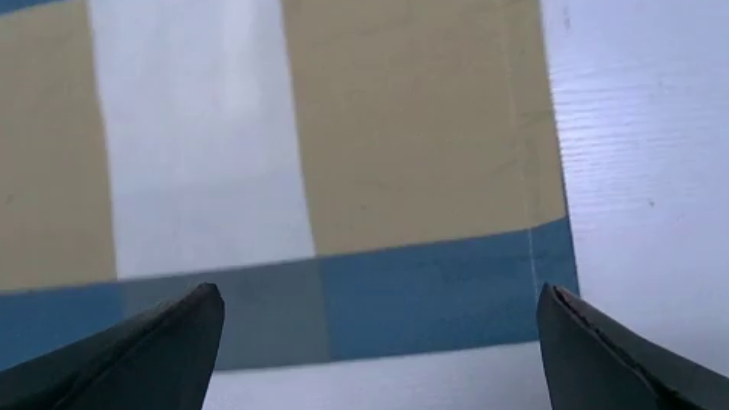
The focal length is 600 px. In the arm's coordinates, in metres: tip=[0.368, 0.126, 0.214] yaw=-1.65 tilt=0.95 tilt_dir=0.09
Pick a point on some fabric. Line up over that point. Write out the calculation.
Fabric: pixel (253, 76)
Going straight down, the gripper lands at: (475, 276)
Offset right in the picture ≈ -0.137 m
Offset up in the picture ≈ 0.123 m
Picture right, in the arm's axes = (cos(yaw), sin(yaw)) = (cos(-1.65), sin(-1.65)) = (-0.079, -0.997)
Picture up, in the arm's axes = (-sin(yaw), cos(yaw)) = (0.997, -0.079)
Move = offset right × picture right + offset up × picture up = -0.137 × (-0.079, -0.997) + 0.123 × (0.997, -0.079) = (0.133, 0.127) m
Goal = tip + move = (0.368, 0.126) + (0.133, 0.127) = (0.501, 0.253) m
Distance to move = √(0.133² + 0.127²) = 0.184 m
Already lined up (within 0.02 m)? 0.184 ≥ 0.02, so no
